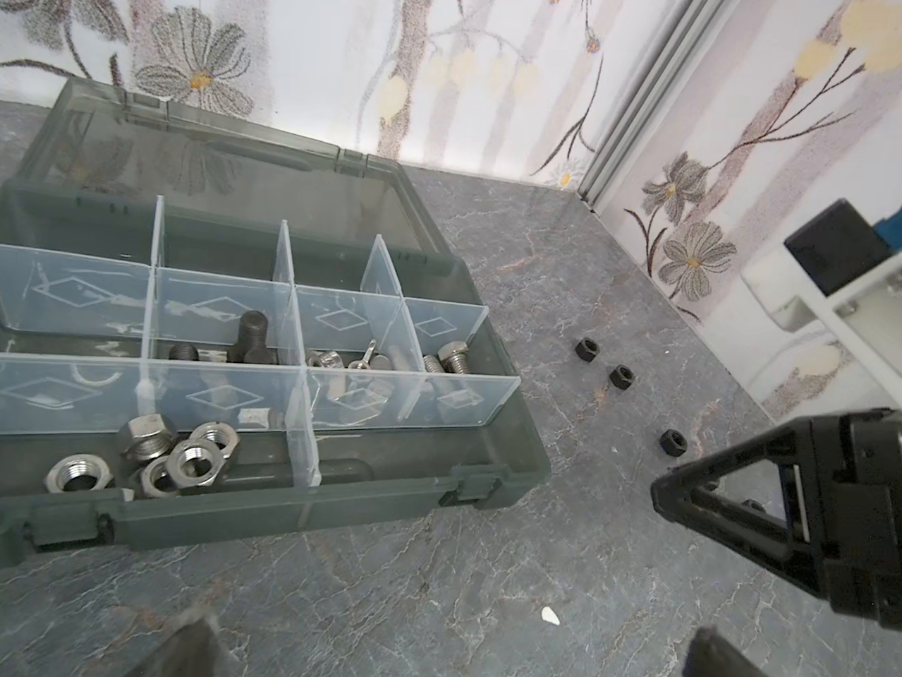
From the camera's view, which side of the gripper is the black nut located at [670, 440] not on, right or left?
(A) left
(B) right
(A) left
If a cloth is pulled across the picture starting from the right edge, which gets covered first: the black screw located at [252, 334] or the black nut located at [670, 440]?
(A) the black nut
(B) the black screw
(A) the black nut
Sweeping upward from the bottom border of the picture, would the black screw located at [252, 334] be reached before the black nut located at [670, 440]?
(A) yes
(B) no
(B) no
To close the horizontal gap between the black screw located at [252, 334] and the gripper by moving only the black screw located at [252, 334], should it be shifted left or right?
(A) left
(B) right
(B) right
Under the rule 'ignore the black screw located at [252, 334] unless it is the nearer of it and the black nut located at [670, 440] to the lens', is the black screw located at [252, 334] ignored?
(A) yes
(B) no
(B) no
